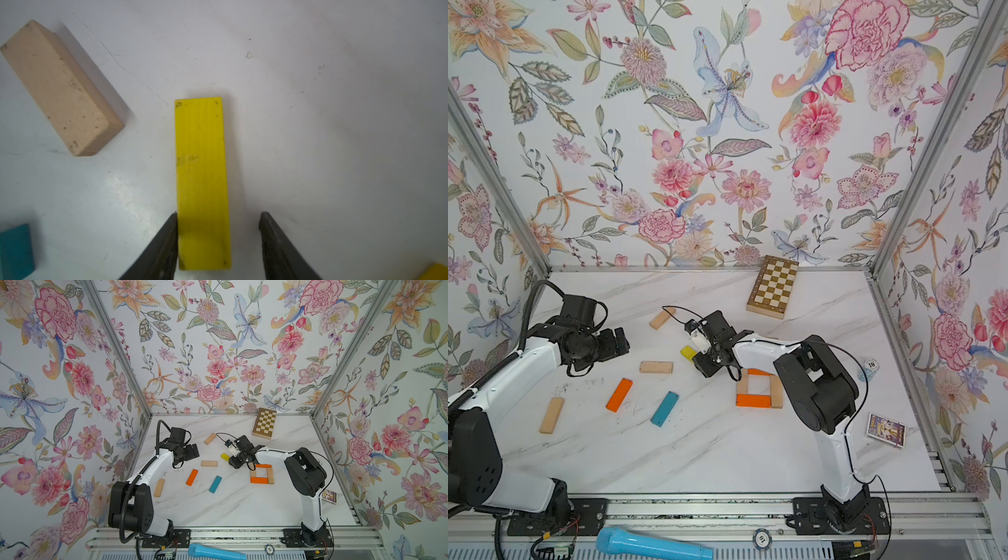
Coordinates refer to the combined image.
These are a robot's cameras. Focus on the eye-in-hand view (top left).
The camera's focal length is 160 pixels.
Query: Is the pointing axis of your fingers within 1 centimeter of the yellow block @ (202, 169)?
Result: nope
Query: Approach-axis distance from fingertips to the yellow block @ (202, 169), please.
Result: 0.007 meters
